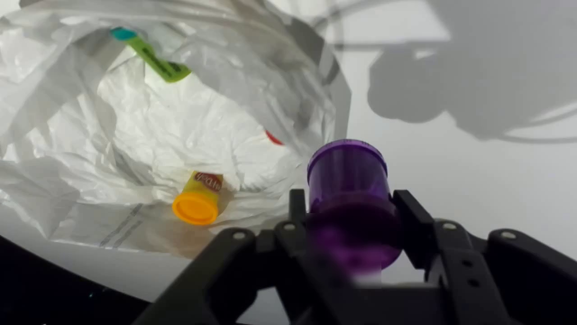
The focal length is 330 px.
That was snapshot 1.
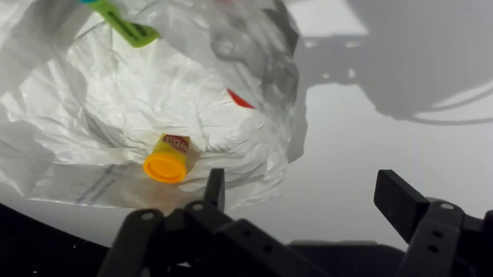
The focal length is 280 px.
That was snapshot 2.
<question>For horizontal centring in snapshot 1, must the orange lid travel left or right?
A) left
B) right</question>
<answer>B</answer>
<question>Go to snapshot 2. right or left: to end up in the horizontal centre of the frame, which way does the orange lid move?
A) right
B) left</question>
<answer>A</answer>
